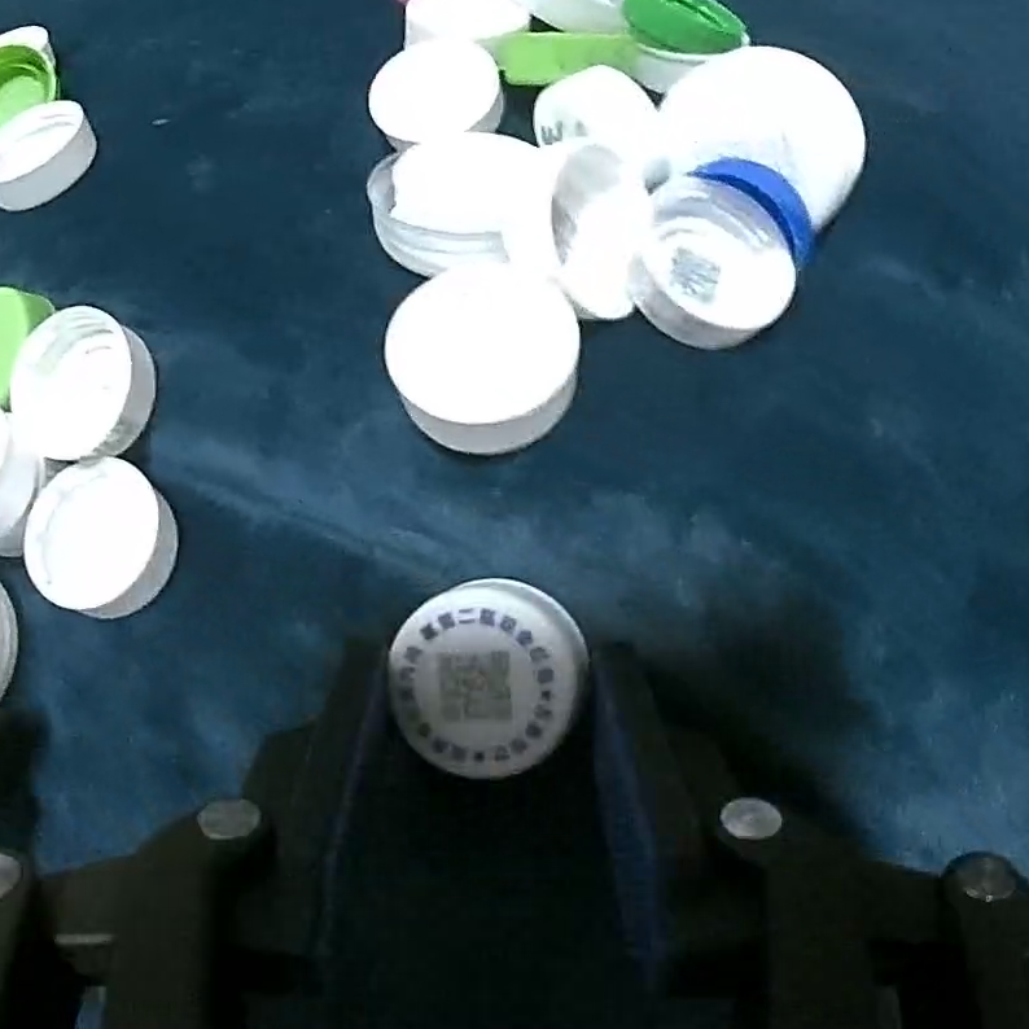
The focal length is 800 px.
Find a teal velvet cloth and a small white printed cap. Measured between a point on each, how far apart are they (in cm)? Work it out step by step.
Teal velvet cloth: pixel (1010, 563), depth: about 12.4 cm
Small white printed cap: pixel (487, 692), depth: about 11.5 cm
Offset in the image plane: about 10.0 cm
Depth offset = 12.4 - 11.5 = 0.9 cm
Total distance = sqrt(offset in the image plane^2 + depth offset^2) = sqrt(10.0^2 + 0.9^2) = 10.0 cm
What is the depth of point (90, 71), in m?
0.206
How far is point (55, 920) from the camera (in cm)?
6.8
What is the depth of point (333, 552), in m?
0.139
